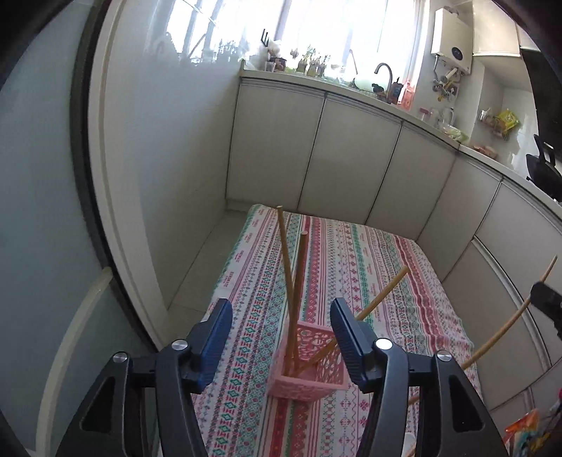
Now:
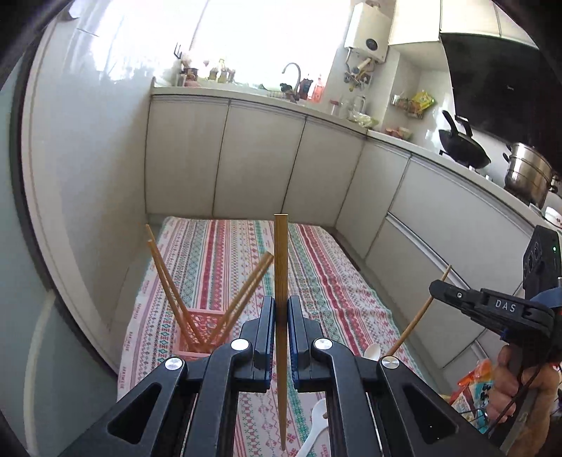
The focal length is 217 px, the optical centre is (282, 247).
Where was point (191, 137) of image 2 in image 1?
[283, 126]
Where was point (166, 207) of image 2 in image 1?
[248, 195]
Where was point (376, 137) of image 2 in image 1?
[468, 153]
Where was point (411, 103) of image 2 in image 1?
[497, 121]
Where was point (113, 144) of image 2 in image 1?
[200, 119]
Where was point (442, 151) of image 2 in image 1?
[528, 178]
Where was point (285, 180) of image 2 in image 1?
[375, 185]
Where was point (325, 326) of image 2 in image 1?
[417, 351]
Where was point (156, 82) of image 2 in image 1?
[246, 65]
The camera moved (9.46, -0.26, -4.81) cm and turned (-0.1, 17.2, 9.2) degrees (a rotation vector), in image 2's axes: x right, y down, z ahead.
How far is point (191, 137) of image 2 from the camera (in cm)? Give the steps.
In image 1: (283, 126)
Lens distortion: too large to triangulate
Depth ≈ 89.8 cm
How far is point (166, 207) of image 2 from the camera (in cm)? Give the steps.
In image 1: (248, 195)
Lens distortion: too large to triangulate
Depth ≈ 107.6 cm
